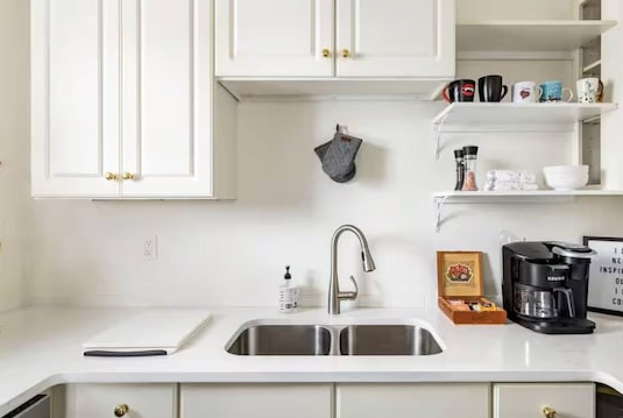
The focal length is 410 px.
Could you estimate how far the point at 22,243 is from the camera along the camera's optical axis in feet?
6.45

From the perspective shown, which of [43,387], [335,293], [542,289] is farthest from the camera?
[335,293]

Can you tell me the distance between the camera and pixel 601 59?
5.38 ft

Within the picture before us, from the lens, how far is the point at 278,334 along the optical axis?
5.70 ft

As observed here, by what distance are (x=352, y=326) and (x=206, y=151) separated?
900mm

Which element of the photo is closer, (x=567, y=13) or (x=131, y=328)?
(x=131, y=328)

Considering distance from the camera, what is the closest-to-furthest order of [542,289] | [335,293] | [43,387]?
[43,387] → [542,289] → [335,293]

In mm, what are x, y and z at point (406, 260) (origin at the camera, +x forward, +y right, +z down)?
(1871, 438, 234)

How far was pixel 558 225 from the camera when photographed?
6.01ft

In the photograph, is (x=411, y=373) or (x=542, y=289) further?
(x=542, y=289)

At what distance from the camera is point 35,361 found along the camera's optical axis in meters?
1.29

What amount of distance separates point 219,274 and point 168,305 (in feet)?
0.90

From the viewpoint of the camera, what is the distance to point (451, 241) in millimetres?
1858

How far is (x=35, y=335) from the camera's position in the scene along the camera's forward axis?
1541 millimetres

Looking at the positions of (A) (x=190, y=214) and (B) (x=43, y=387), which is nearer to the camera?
(B) (x=43, y=387)

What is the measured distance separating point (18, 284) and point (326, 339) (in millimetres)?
1438

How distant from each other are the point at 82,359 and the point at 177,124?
2.76ft

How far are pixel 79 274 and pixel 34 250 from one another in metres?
0.24

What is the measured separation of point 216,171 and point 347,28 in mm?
730

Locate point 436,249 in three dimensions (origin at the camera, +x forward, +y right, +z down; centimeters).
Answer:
(186, 57, 19)

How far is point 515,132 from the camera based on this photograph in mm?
1834

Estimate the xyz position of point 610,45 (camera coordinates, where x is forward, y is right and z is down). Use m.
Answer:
(1.58, 1.19, -0.65)

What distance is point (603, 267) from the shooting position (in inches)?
68.3
